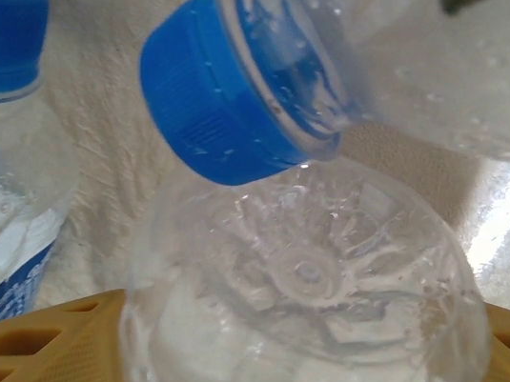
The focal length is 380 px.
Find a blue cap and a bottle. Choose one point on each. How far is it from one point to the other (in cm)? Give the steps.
Blue cap: pixel (215, 121), depth: about 4.8 cm
Bottle: pixel (23, 155), depth: about 8.3 cm
Offset across the image: about 4.9 cm
Depth offset = 8.3 - 4.8 = 3.5 cm
Distance = sqrt(offset across the image^2 + depth offset^2) = sqrt(4.9^2 + 3.5^2) = 6.0 cm
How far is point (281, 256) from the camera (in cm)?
8.4
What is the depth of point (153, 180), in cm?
10.7
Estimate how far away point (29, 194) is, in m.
0.090
